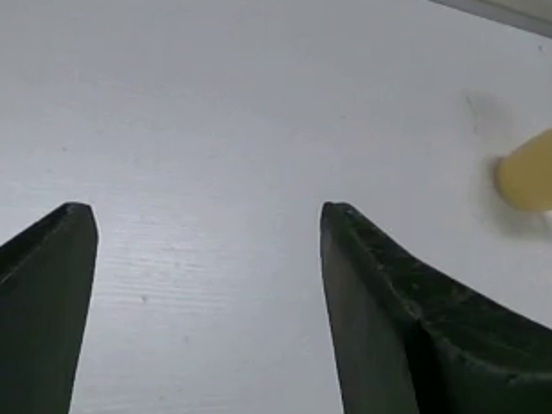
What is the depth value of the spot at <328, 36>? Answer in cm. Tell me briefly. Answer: 65.8 cm from the camera.
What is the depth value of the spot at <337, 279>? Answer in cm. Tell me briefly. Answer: 13.0 cm from the camera.
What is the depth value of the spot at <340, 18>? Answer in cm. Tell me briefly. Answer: 67.6 cm from the camera.
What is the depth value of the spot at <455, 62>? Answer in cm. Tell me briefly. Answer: 75.8 cm from the camera.
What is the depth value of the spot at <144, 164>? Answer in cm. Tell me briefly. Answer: 50.9 cm from the camera.
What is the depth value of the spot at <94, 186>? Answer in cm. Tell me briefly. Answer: 48.3 cm from the camera.
